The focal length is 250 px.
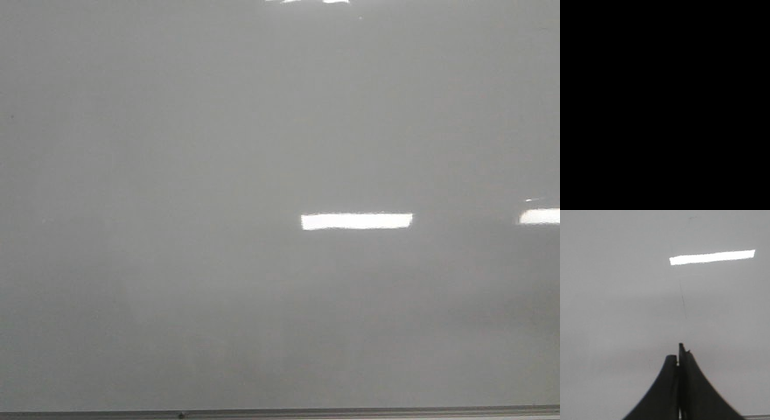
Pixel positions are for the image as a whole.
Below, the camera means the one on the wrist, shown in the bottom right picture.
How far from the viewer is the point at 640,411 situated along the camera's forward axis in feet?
0.240

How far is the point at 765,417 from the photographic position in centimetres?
31.5

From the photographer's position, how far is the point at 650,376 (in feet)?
1.051

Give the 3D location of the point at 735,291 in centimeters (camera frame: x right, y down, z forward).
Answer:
(8.4, -2.8, 29.9)

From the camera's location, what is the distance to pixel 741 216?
0.951ft

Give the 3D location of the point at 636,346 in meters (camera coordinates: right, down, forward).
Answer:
(-0.036, 0.039, 0.318)

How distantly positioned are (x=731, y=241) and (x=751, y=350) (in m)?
0.133

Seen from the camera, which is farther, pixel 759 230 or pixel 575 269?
pixel 575 269

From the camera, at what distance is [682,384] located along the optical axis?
0.291ft

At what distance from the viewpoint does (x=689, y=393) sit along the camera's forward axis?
82 millimetres

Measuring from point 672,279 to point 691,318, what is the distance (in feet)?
0.175

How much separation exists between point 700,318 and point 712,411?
0.238 m

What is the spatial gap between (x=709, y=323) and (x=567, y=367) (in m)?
0.187

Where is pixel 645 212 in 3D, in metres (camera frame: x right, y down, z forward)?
(-0.023, -0.122, 0.300)

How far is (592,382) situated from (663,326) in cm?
11.5

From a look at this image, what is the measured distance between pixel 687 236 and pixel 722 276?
2.52 inches

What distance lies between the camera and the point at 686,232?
29.8 centimetres

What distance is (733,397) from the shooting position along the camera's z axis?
1.031ft

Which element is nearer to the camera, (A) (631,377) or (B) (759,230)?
(B) (759,230)

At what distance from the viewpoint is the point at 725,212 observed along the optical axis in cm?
29.1

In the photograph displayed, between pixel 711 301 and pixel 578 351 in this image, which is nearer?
pixel 711 301
